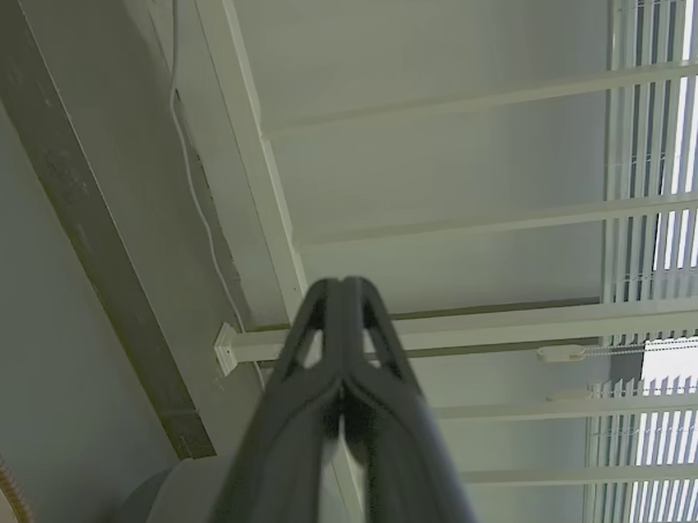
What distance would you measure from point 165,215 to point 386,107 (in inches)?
14.29

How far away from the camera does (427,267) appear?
1.083 m

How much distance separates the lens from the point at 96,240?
71.4cm

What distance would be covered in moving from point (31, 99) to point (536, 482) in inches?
41.68

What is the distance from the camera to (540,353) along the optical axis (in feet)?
3.291

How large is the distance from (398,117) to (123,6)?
0.417 metres

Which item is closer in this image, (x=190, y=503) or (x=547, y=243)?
(x=190, y=503)

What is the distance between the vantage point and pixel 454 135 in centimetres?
97.1

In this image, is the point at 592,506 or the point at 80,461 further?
the point at 592,506

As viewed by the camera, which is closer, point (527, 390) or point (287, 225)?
point (287, 225)

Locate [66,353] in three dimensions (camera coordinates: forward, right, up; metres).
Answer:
(0.689, -0.354, -0.116)

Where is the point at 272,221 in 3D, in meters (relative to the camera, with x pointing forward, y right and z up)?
(0.823, -0.112, 0.060)

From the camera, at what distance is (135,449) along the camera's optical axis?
0.815 m

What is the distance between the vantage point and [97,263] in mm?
732

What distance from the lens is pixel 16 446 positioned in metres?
0.591

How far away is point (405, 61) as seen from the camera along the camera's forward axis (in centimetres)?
91.6

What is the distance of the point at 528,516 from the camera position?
4.020 ft

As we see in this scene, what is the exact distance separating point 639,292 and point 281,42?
722 millimetres

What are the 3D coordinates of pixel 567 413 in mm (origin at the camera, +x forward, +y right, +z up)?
(1010, 384, -268)

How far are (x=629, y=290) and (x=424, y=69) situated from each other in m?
0.498

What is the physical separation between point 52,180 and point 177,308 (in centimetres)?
26.5
